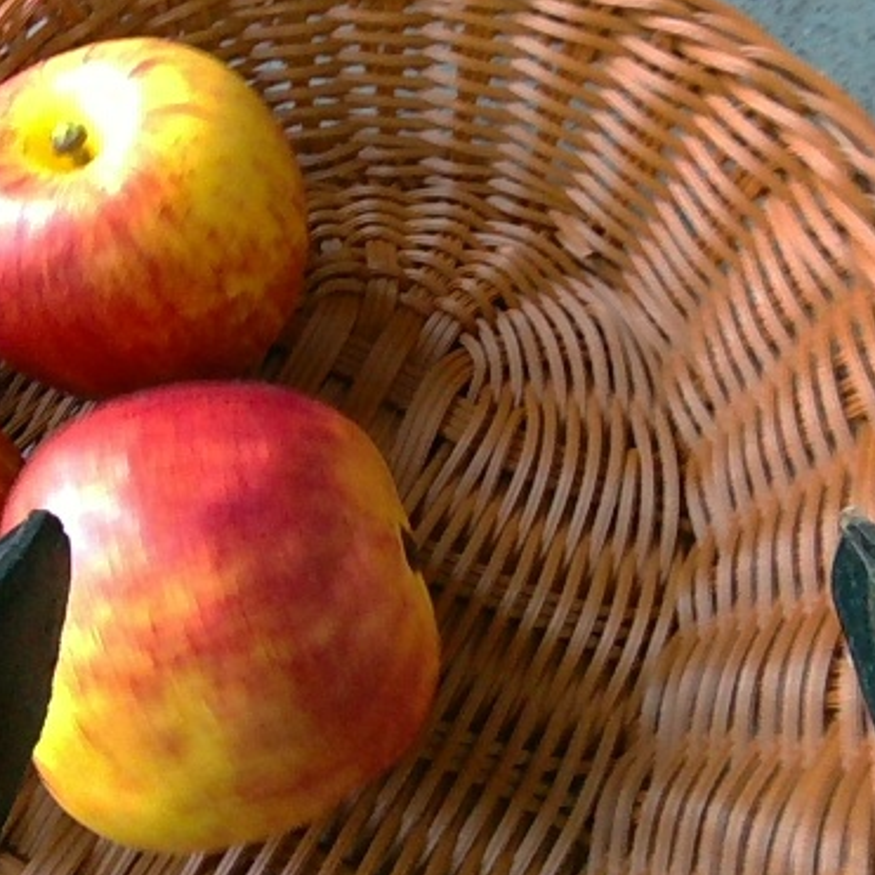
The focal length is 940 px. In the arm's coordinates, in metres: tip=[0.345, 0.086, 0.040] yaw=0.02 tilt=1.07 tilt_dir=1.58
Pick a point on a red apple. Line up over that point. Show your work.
Red apple: at (246, 675)
Where the gripper would land: (403, 650)
Error right in the picture ≈ -0.022 m
Error up in the picture ≈ -0.007 m
Picture right, in the arm's axes = (cos(yaw), sin(yaw)) = (cos(0.02), sin(0.02)) = (1.000, 0.020)
Picture up, in the arm's axes = (-sin(yaw), cos(yaw)) = (-0.020, 1.000)
Move = error right * picture right + error up * picture up = -0.022 * (1.000, 0.020) + (-0.007) * (-0.020, 1.000) = (-0.022, -0.007) m
Target = tip + move = (0.345, 0.086) + (-0.022, -0.007) = (0.323, 0.079) m
Distance to move = sqrt((-0.022)^2 + (-0.007)^2) = 0.023 m
Lined up to begin with (within 0.02 m)? 0.023 >= 0.02, so no
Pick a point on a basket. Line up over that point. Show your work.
Basket: at (637, 310)
Where the gripper would land: (403, 650)
Error right in the picture ≈ 0.063 m
Error up in the picture ≈ 0.093 m
Picture right, in the arm's axes = (cos(yaw), sin(yaw)) = (cos(0.02), sin(0.02)) = (1.000, 0.020)
Picture up, in the arm's axes = (-sin(yaw), cos(yaw)) = (-0.020, 1.000)
Move = error right * picture right + error up * picture up = 0.063 * (1.000, 0.020) + 0.093 * (-0.020, 1.000) = (0.061, 0.094) m
Target = tip + move = (0.345, 0.086) + (0.061, 0.094) = (0.406, 0.180) m
Distance to move = sqrt(0.061^2 + 0.094^2) = 0.112 m
Lined up to begin with (within 0.02 m)? 0.112 >= 0.02, so no
